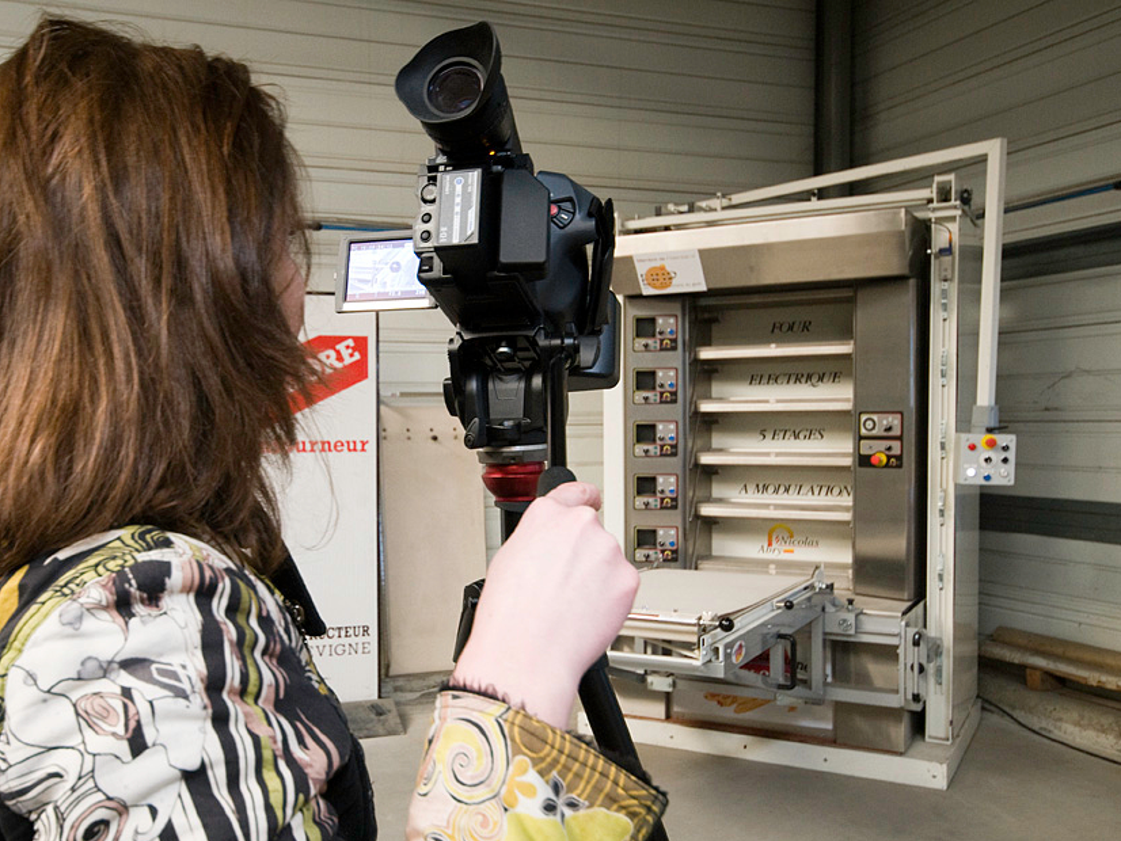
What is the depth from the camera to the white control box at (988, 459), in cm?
287.5
